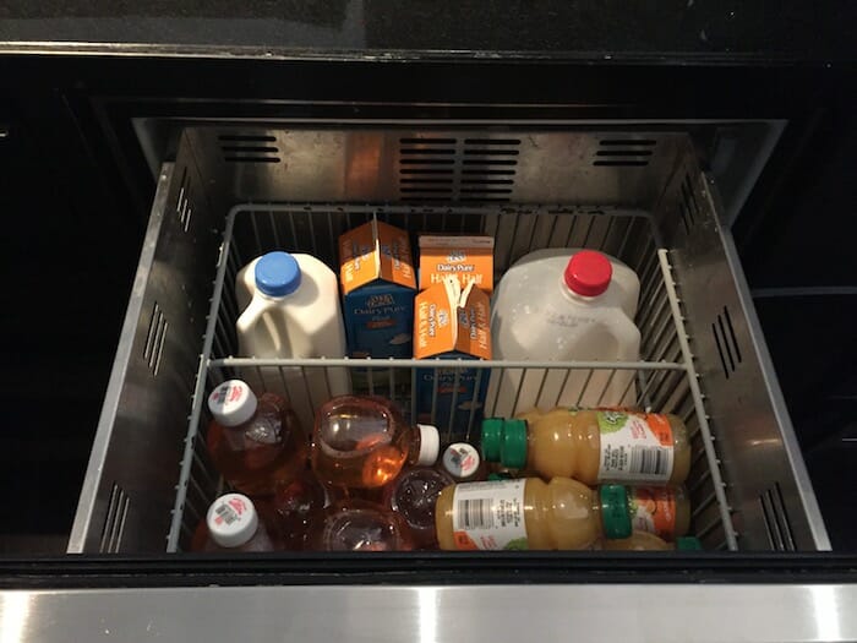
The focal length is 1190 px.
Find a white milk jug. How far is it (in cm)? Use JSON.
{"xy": [291, 328], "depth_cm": 105.2}
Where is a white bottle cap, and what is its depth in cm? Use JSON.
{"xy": [232, 521], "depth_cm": 92.2}
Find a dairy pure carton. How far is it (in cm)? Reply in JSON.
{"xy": [377, 292], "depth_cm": 108.1}
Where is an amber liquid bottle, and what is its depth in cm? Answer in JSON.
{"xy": [367, 442], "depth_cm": 104.9}
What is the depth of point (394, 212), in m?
1.138
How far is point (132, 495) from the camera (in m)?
0.937
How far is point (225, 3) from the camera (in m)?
1.006
